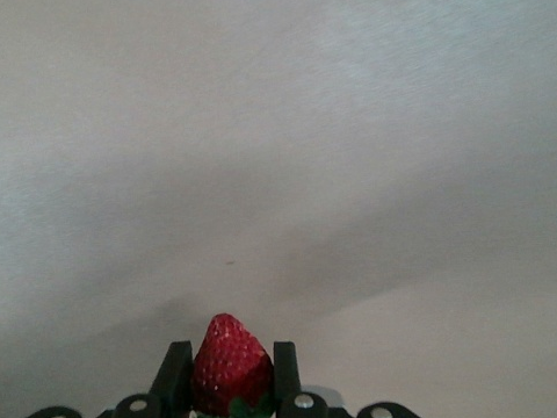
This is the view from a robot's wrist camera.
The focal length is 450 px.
is the camera less than 300 mm away from the held strawberry located at (x=232, y=367)
1) Yes
2) No
1
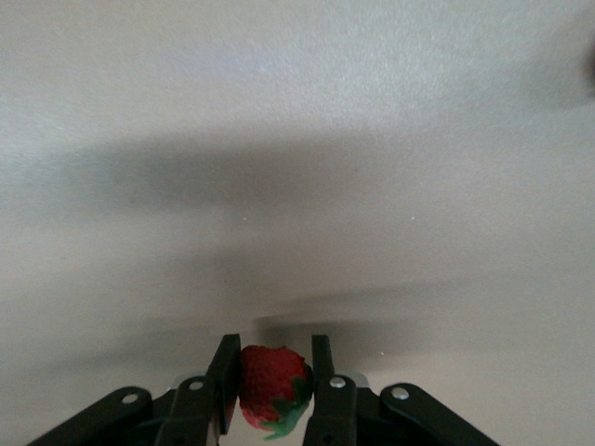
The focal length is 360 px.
is the camera less than 85 mm away from pixel (x=159, y=354)
1) Yes
2) No
2
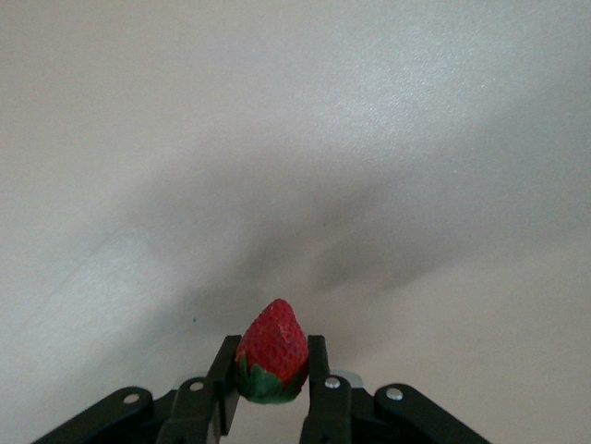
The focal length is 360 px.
is the camera less than 100 mm away from pixel (x=174, y=361)
1) Yes
2) No
2
